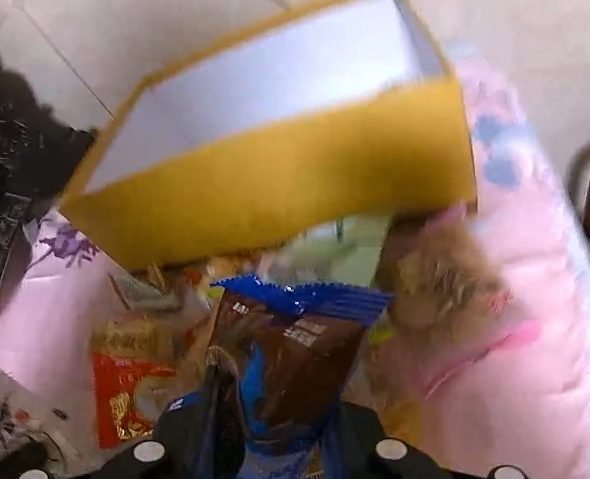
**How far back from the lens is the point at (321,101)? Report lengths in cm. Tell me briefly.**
I'd say 44.5 cm.

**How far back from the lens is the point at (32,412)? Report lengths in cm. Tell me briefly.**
I'd say 17.8 cm.

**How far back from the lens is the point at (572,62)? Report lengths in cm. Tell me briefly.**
I'd say 41.4 cm.

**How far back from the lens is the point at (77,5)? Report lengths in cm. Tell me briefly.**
I'd say 40.5 cm.

